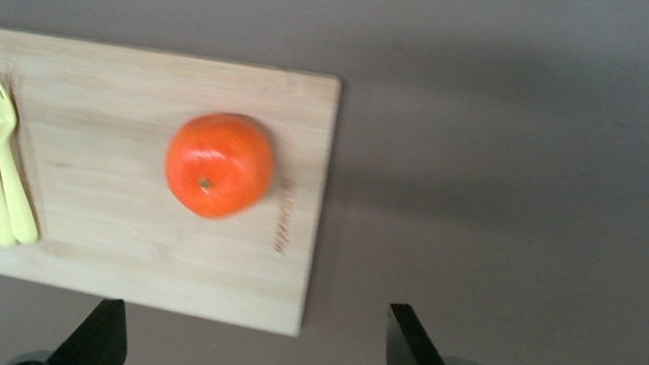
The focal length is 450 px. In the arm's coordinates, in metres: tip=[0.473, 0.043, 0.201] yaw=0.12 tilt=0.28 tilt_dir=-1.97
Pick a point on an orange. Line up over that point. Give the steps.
Orange: pixel (218, 169)
Spot straight below the gripper: (306, 159)
Gap right in the picture ≈ -0.053 m
Gap up in the picture ≈ 0.010 m (measured parallel to the ground, though from here the point appears below the landing spot)
Picture right, in the arm's axes = (cos(yaw), sin(yaw)) = (cos(0.12), sin(0.12)) = (0.993, 0.120)
Picture up, in the arm's axes = (-sin(yaw), cos(yaw)) = (-0.120, 0.993)
Move = gap right × picture right + gap up × picture up = -0.053 × (0.993, 0.120) + 0.010 × (-0.120, 0.993) = (-0.054, 0.004) m
Target = tip + move = (0.473, 0.043) + (-0.054, 0.004) = (0.419, 0.047) m
Length of the move = √((-0.054)² + 0.004²) = 0.054 m
Lined up before moving (within 0.02 m)? 0.054 ≥ 0.02, so no
